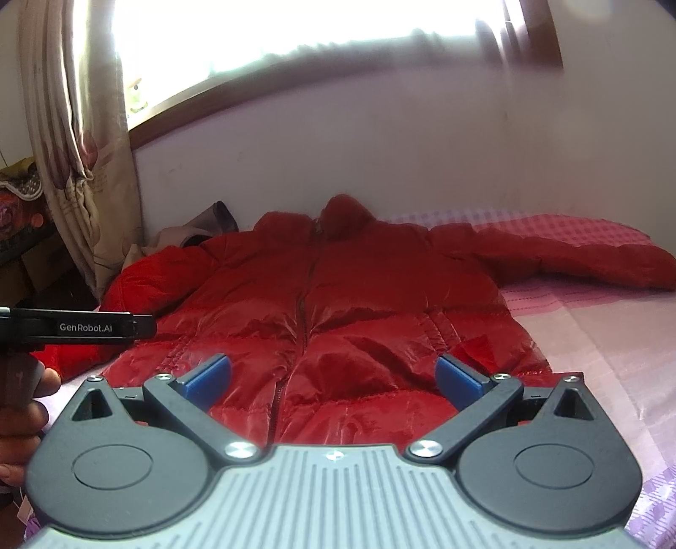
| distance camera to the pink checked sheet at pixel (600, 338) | 0.245 metres |
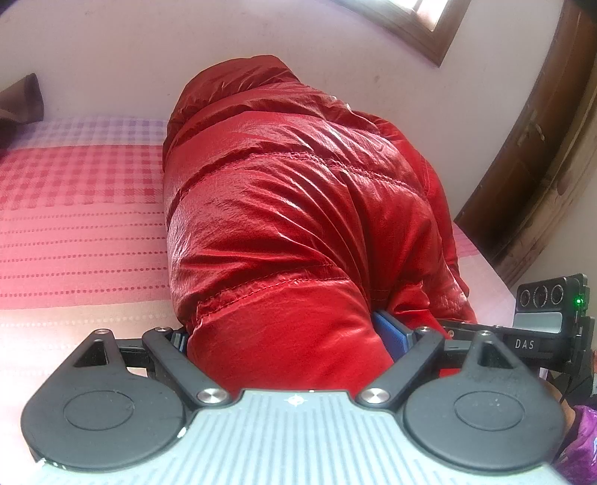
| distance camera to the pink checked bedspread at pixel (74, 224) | 0.236 metres |
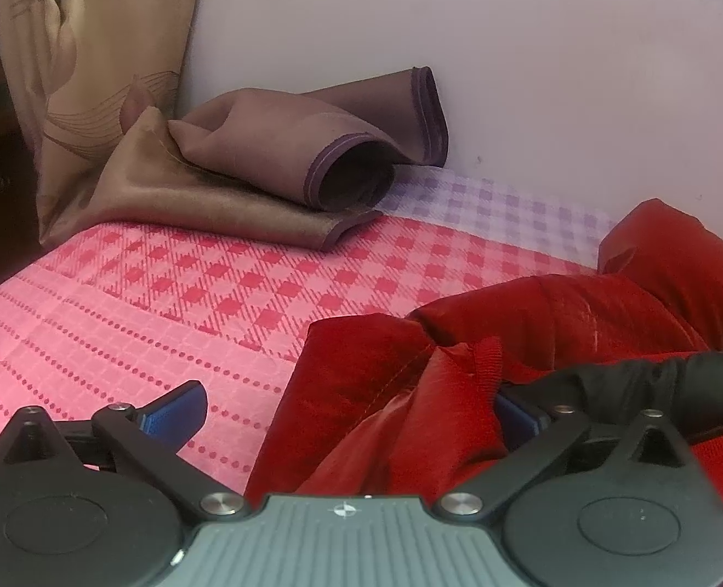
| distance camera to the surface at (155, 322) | 0.203 metres |
